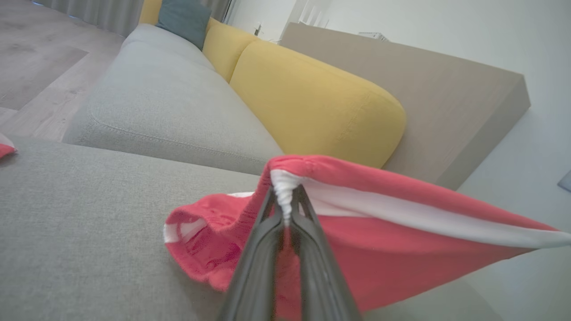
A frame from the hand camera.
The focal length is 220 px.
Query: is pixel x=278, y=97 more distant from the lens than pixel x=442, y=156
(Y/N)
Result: Y
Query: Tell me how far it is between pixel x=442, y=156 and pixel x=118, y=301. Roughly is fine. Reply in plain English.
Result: I'd say 0.85 m.
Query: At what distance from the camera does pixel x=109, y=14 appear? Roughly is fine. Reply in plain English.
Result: Around 2.48 m.
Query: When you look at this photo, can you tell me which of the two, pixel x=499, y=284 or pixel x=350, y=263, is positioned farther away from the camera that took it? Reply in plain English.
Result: It's pixel x=499, y=284.
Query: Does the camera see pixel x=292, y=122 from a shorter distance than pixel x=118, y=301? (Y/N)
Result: N
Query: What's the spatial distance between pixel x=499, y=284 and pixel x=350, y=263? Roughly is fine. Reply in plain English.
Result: 0.98 m or so.
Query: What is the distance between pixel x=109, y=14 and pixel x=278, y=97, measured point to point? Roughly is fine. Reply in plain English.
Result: About 3.02 m, straight-line.
